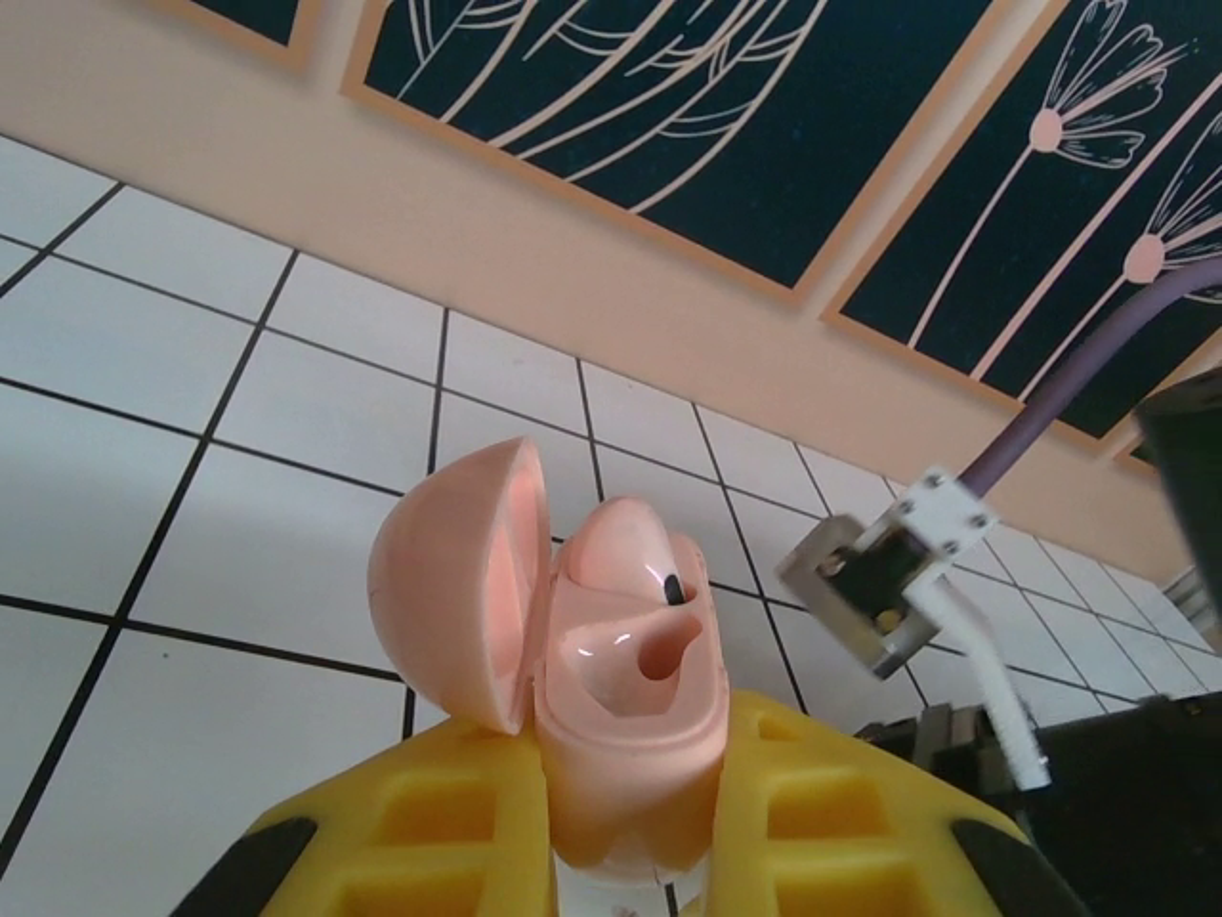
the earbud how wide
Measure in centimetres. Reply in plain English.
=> I'd put it at 1.3 cm.
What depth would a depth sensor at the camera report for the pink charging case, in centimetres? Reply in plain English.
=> That's 7.5 cm.
